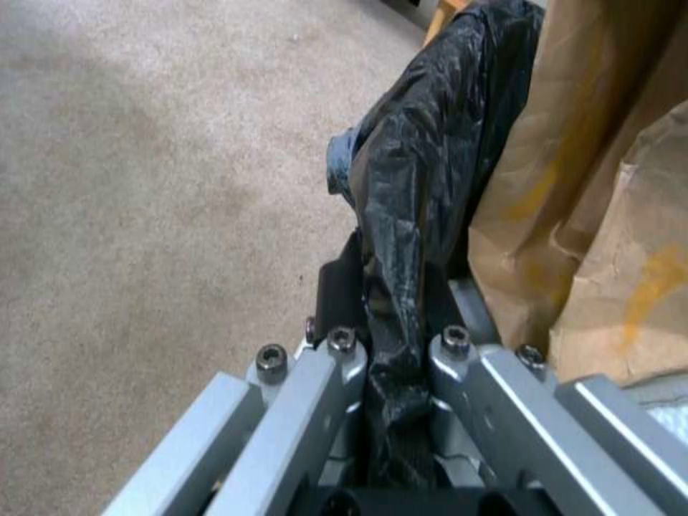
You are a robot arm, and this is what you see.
The distance from the camera to the spot at (249,483) is 62 millimeters.
The distance from the camera to the spot at (221,96) is 728 millimeters.
The distance from the camera to the spot at (388,369) is 97 millimeters.
The distance from the camera to the spot at (319,184) is 670 millimeters.
The distance from the camera to the spot at (31,247) is 449 millimeters.
